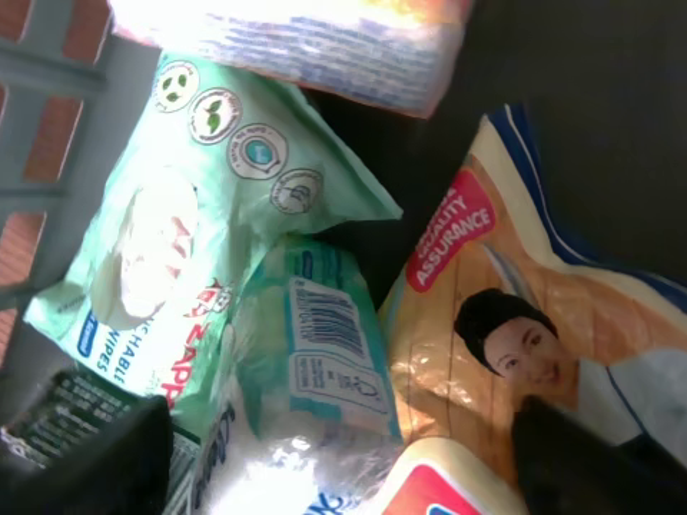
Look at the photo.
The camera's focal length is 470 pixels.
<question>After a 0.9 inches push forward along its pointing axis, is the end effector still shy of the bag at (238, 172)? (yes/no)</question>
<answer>yes</answer>
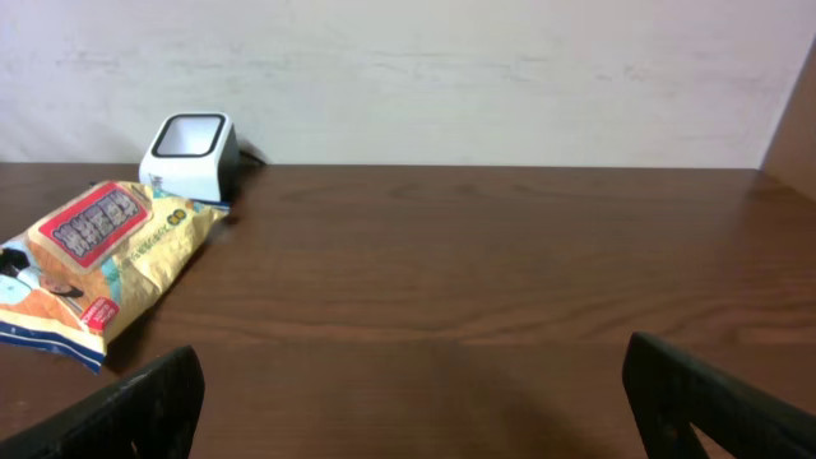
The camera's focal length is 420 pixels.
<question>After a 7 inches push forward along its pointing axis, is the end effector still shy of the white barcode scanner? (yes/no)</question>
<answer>yes</answer>
